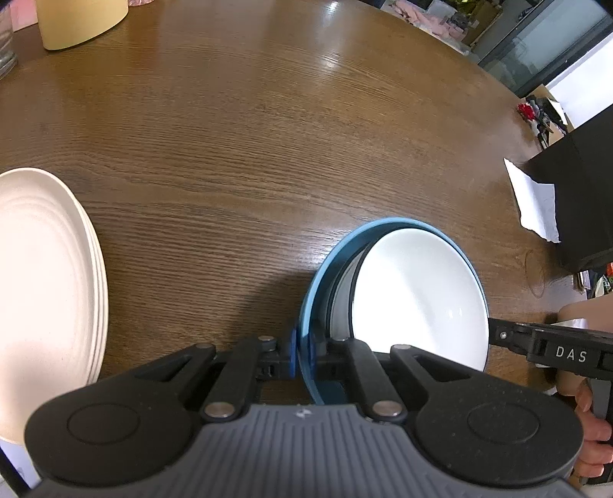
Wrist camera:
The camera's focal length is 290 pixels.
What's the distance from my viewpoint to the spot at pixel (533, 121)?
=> Close to 55.7 centimetres.
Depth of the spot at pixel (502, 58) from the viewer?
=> The spot at pixel (502, 58) sits about 157.1 centimetres away.
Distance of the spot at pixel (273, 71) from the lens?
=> About 28.1 centimetres.
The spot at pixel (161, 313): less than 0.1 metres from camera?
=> No
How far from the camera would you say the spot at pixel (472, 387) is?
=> I'd estimate 6.2 centimetres.
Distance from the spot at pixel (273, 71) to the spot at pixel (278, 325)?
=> Approximately 27.5 centimetres.
